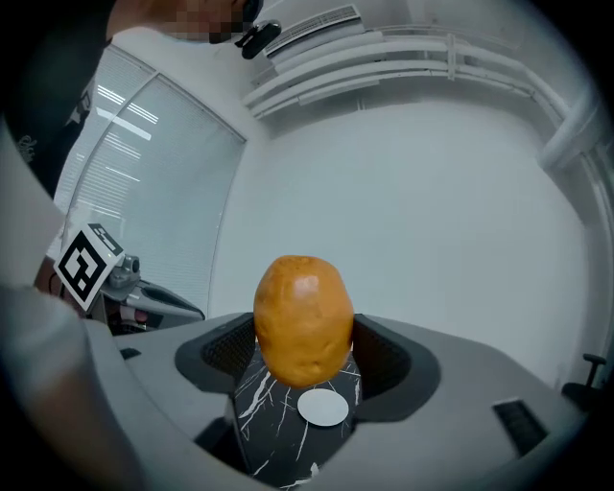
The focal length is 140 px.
Question: what's the gap in depth from the point at (323, 286) to the point at (436, 216)
Answer: 58.5 centimeters

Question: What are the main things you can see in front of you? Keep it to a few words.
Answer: Orange-brown lumpy object, white disc, marker cube, dark marbled surface, window, pipes

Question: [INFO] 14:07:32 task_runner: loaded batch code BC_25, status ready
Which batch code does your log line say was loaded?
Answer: The batch code loaded was BC_25.

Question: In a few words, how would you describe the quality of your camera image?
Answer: Fisheye view, dark corners, slightly soft

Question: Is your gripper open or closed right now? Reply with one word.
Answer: Open

